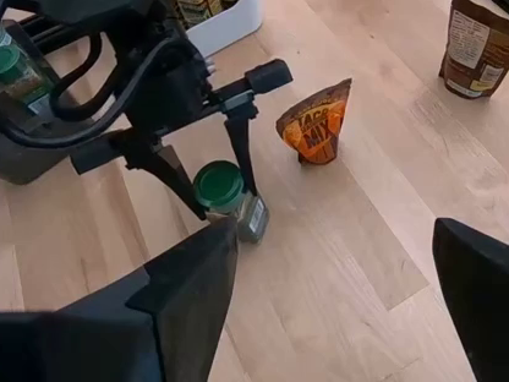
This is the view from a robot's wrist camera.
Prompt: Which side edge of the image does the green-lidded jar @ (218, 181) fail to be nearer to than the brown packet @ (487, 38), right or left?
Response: right

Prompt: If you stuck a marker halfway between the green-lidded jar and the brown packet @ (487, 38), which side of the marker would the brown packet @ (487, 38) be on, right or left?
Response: right

